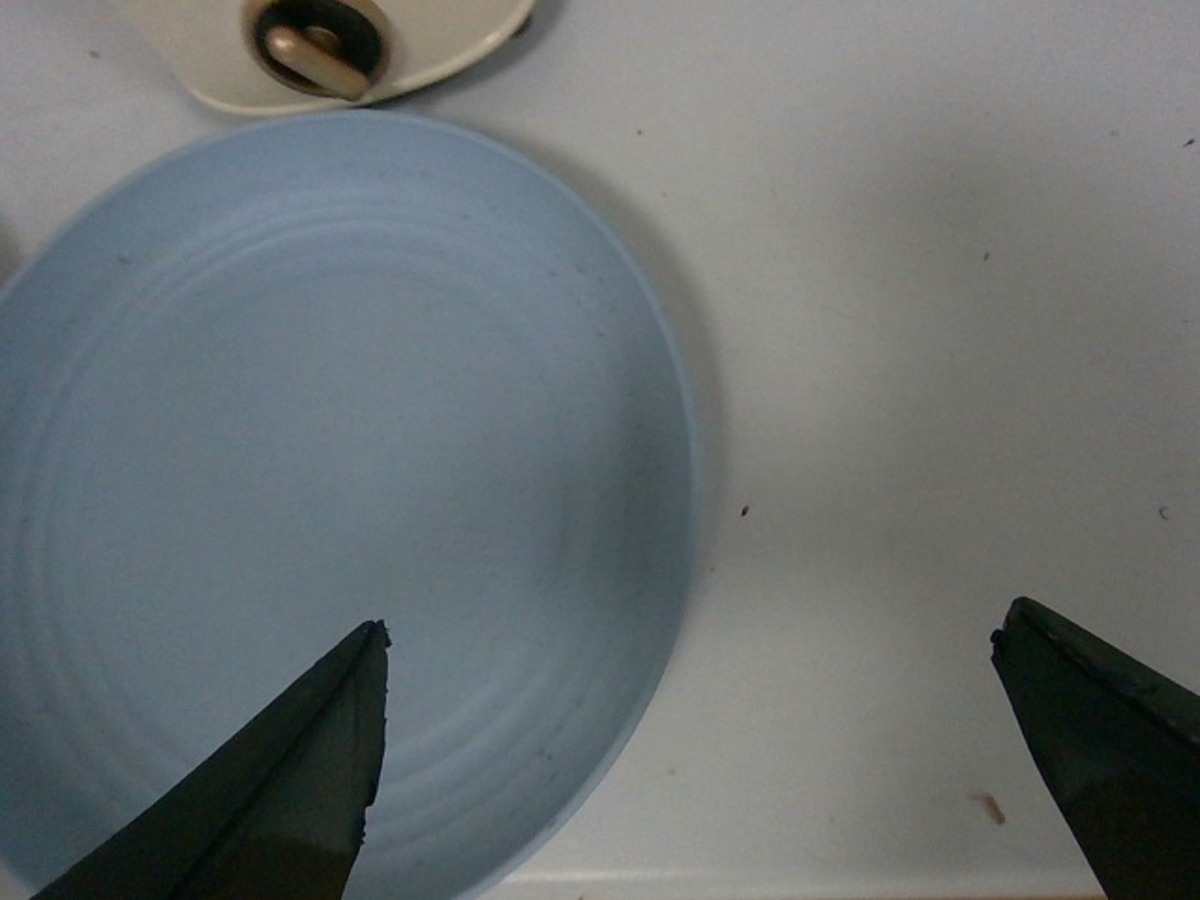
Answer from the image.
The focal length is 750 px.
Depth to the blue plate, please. About 232 mm
